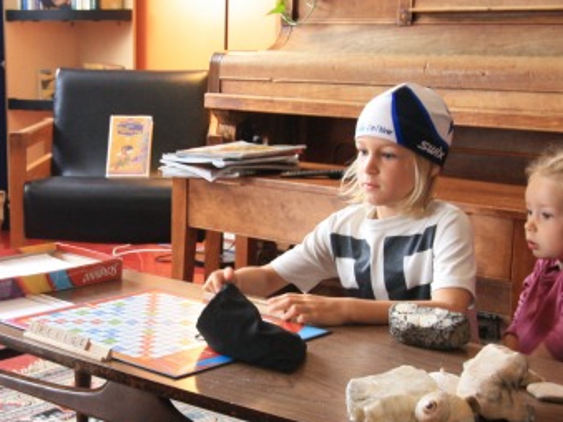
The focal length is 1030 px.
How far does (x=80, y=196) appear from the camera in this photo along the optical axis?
3.69 m

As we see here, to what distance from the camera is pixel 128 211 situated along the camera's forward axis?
3685mm

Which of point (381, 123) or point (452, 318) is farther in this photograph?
point (381, 123)

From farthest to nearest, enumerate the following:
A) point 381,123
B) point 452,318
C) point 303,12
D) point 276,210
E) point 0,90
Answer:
1. point 0,90
2. point 303,12
3. point 276,210
4. point 381,123
5. point 452,318

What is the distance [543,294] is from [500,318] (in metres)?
0.69

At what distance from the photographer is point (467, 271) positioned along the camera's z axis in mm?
1921

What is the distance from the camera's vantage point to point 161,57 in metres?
4.95

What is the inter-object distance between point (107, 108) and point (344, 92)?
1278 millimetres

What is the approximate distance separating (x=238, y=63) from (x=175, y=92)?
0.71 metres

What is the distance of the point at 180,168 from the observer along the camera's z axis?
3195mm

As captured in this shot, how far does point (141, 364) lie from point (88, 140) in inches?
109

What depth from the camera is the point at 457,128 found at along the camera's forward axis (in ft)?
10.9

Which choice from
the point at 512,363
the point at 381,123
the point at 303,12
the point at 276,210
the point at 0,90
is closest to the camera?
the point at 512,363

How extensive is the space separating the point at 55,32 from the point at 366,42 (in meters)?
2.31

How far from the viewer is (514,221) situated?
268 centimetres

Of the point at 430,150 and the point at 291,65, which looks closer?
the point at 430,150

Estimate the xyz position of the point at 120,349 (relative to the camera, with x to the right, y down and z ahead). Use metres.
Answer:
(-0.24, 0.21, 1.51)

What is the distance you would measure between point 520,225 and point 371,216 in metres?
0.72

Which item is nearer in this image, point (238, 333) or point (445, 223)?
point (238, 333)

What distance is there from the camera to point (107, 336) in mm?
1577

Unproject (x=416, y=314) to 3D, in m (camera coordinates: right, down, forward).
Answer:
(0.21, 0.16, 1.64)

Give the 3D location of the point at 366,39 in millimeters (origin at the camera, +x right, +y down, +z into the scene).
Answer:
(263, -547, 3402)

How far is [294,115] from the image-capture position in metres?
3.65
